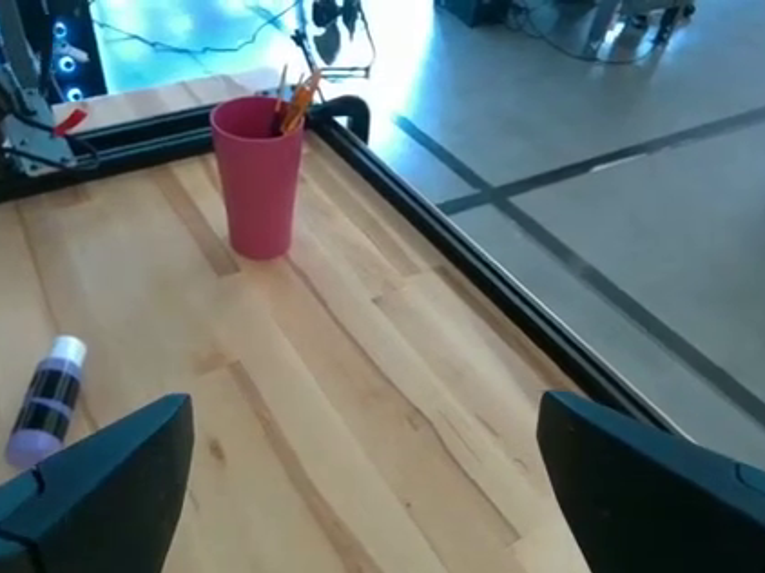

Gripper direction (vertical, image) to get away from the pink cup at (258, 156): down.
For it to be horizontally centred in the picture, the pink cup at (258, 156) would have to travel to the right.
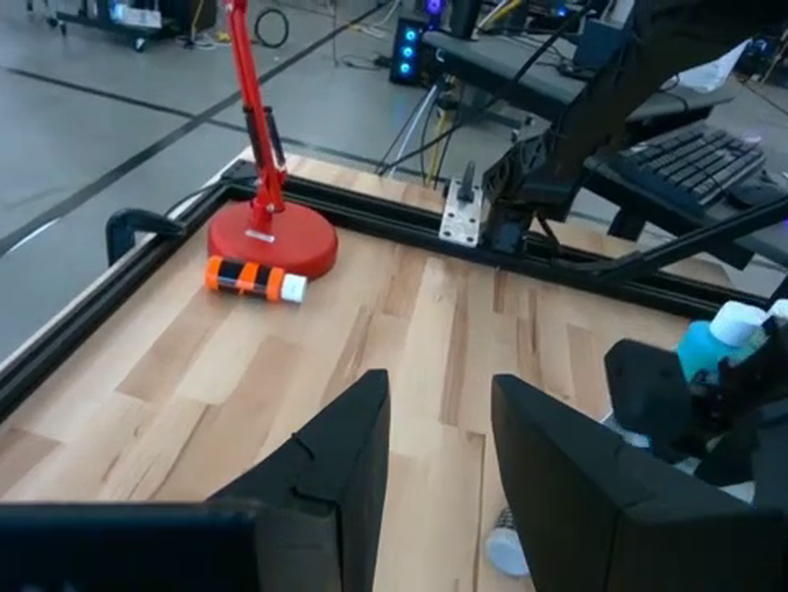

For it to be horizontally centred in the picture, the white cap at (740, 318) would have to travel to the left.
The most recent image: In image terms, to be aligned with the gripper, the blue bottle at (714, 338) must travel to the left.
